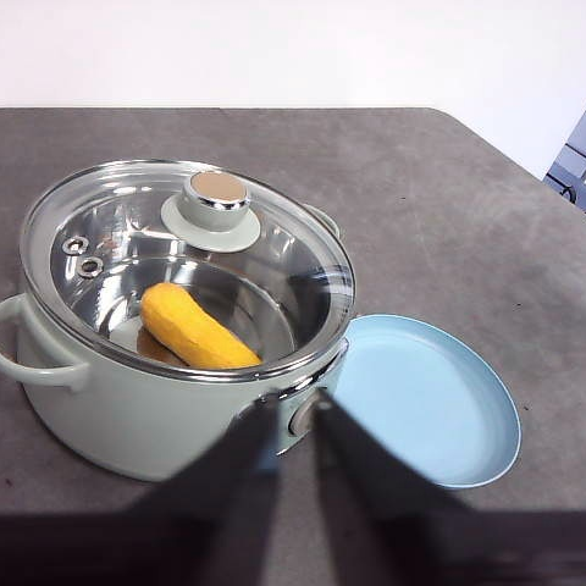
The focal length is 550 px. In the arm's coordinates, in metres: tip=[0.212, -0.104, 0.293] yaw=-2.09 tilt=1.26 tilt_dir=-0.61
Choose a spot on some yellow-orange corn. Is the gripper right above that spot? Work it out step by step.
Yellow-orange corn: pixel (197, 329)
Going straight down, the gripper lands: below the picture
Gap right in the picture ≈ -0.026 m
Gap up in the picture ≈ 0.218 m
Picture right, in the arm's axes = (cos(yaw), sin(yaw)) = (cos(-2.09), sin(-2.09)) = (-0.496, -0.868)
Picture up, in the arm's axes = (-sin(yaw), cos(yaw)) = (0.868, -0.496)
Move = gap right * picture right + gap up * picture up = -0.026 * (-0.496, -0.868) + 0.218 * (0.868, -0.496) = (0.202, -0.086) m
Target = tip + move = (0.212, -0.104) + (0.202, -0.086) = (0.414, -0.190) m
Length of the move = sqrt(0.202^2 + (-0.086)^2) = 0.220 m
Lined up (within 0.02 m)? 0.220 >= 0.02, so no
